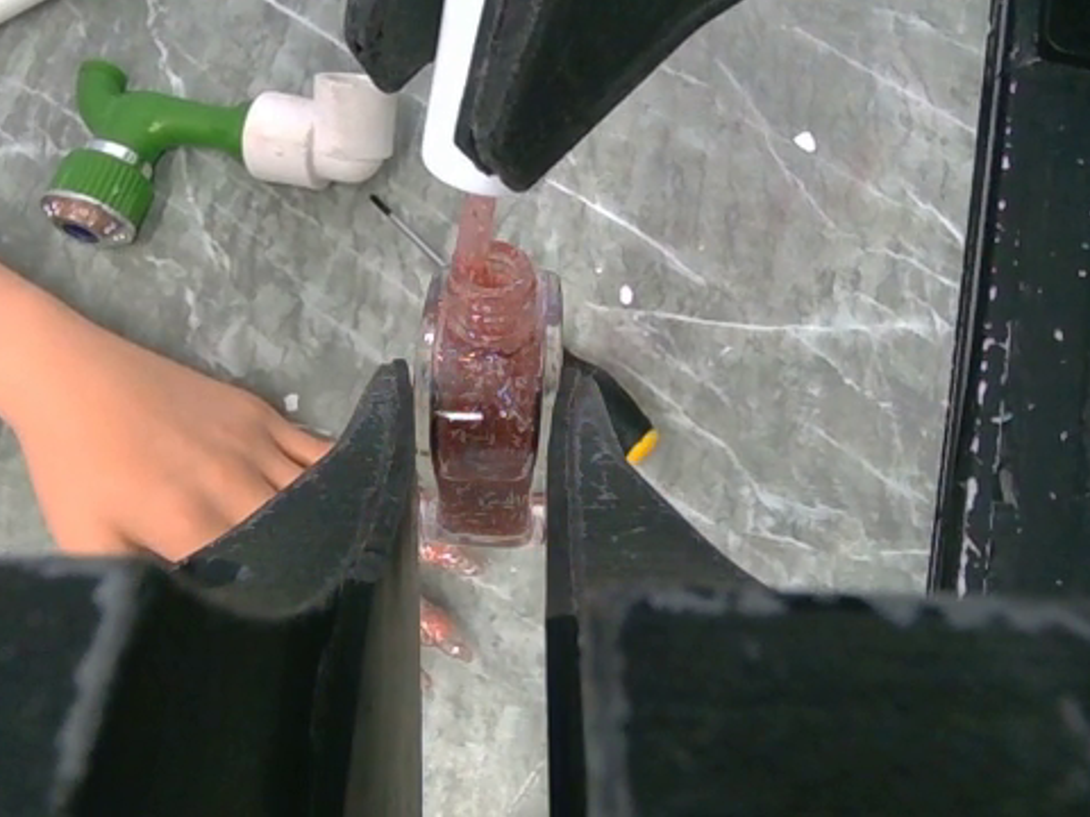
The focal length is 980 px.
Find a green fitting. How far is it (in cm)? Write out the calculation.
Location: (141, 121)
Edge pixels: (122, 244), (166, 94)
Size in the image = sqrt((166 - 122)**2 + (244 - 94)**2) = 156 px
Physical size ~ 6.8 cm
Distance = focal length * physical size / size in the image = 980 * 6.8 / 156 = 42.7 cm
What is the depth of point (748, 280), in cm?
40.9
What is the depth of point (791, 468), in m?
0.382
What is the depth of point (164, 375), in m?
0.366
